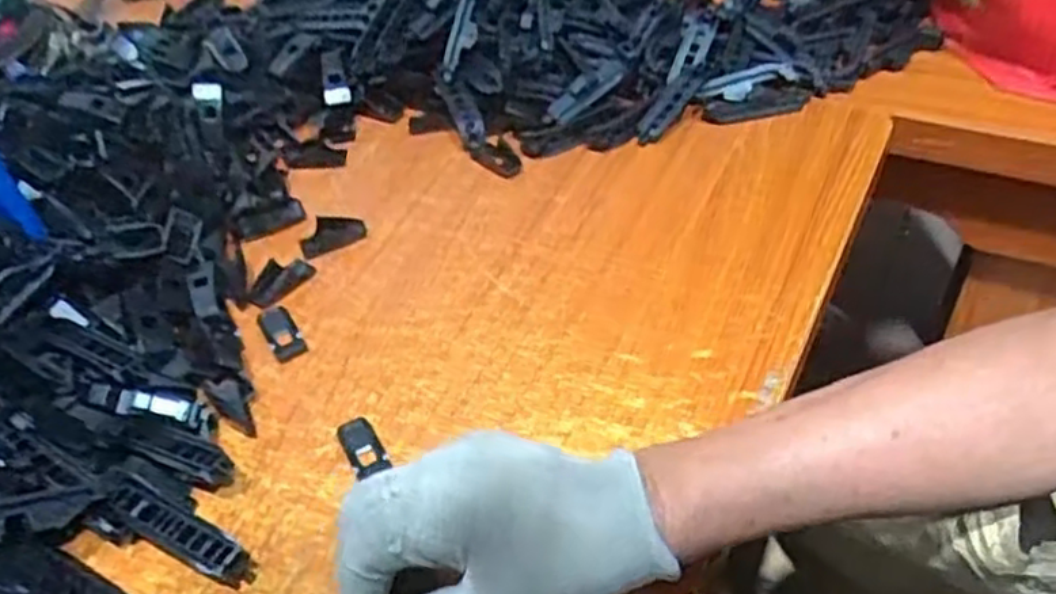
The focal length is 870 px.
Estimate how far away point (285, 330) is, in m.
0.50
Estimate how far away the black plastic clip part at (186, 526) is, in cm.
41.3
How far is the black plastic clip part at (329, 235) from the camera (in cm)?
54.8
